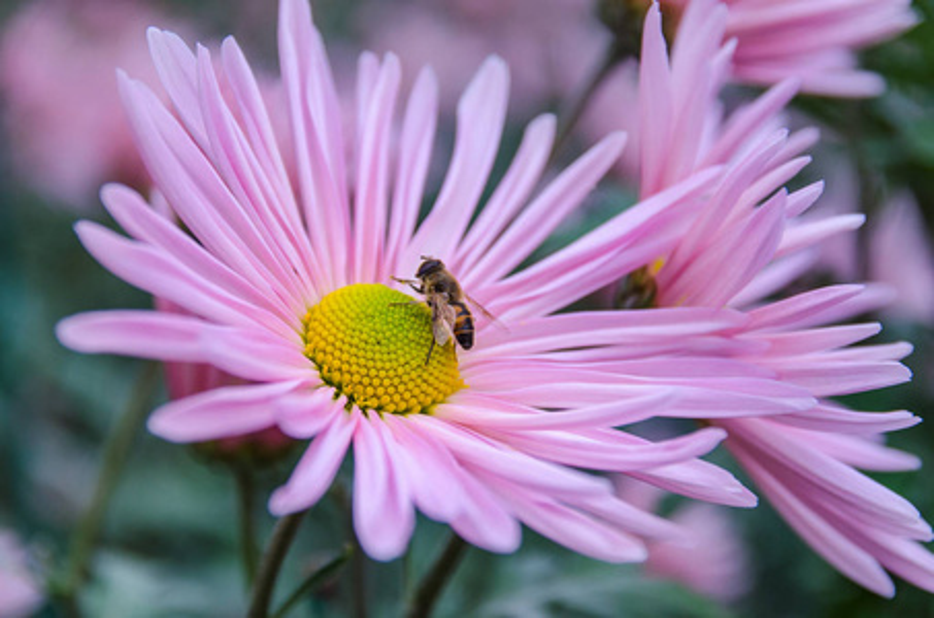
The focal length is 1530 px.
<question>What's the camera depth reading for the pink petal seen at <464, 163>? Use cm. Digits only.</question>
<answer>20.1</answer>
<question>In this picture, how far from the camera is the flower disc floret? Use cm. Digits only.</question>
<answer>19.1</answer>
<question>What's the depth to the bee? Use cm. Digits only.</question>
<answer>19.6</answer>
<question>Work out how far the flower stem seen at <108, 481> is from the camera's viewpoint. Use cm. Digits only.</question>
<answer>24.6</answer>
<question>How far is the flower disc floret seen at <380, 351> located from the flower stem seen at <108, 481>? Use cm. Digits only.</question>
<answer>7.5</answer>
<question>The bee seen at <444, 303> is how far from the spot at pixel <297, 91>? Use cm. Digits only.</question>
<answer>3.3</answer>
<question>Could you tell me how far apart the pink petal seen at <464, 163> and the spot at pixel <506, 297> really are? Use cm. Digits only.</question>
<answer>1.9</answer>
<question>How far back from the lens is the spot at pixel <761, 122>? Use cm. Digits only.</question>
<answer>18.3</answer>
